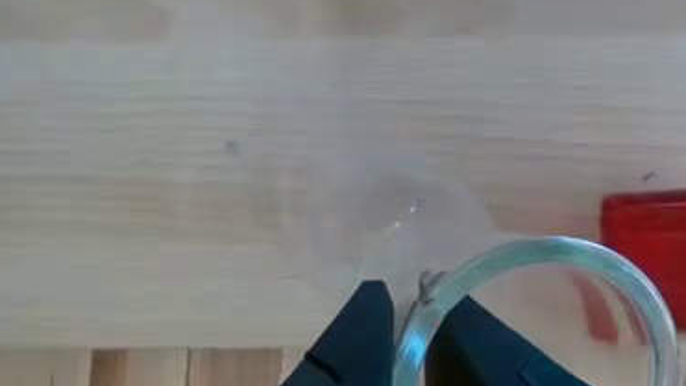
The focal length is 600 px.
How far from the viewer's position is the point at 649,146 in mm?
244

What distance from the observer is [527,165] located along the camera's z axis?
24.3 centimetres

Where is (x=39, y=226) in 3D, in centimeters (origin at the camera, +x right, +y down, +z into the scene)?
(-12.1, 1.3, 24.0)

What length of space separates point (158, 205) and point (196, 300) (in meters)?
0.041

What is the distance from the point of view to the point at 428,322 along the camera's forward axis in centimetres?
8.9

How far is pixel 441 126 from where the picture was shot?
0.245m

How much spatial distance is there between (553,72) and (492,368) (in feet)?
0.662

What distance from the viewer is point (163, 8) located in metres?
0.251

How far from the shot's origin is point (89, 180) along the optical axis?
242 mm

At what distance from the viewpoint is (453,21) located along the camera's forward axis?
25.0 cm

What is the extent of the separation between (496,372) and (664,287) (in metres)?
0.149

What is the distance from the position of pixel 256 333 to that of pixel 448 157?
10.3 centimetres

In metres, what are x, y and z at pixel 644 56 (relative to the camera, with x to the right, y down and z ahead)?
(0.125, -0.056, 0.248)

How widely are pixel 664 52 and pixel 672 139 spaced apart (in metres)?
0.037

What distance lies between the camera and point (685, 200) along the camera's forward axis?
19.2 cm

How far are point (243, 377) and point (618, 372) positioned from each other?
16.3cm

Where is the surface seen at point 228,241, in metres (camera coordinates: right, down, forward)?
(-0.045, 0.019, 0.239)

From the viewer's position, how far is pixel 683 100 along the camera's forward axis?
0.246 m
